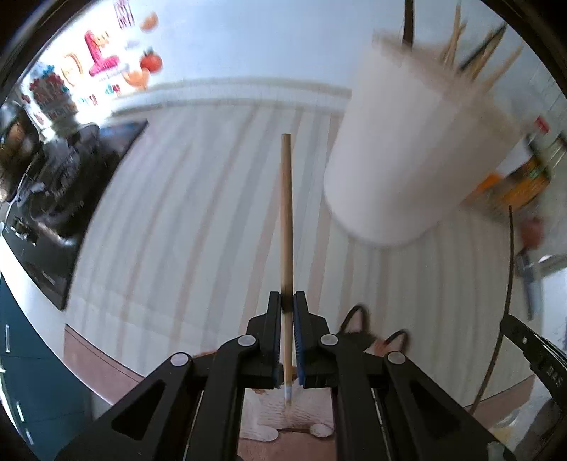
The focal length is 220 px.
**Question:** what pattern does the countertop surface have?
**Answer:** It has pale stripes running along it.

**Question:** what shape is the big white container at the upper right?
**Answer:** It's roughly cylindrical, like a tall cup.

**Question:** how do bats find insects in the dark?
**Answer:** Many bats use echolocation, listening for echoes of their own calls.

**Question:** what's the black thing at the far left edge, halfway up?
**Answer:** a gas stove

**Question:** what depth is the point at x=164, y=87 at
**Answer:** 0.318 metres

**Question:** The point at x=265, y=110 — depth?
**Answer:** 0.334 metres

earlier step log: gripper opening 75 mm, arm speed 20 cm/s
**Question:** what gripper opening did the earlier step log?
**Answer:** 75 mm

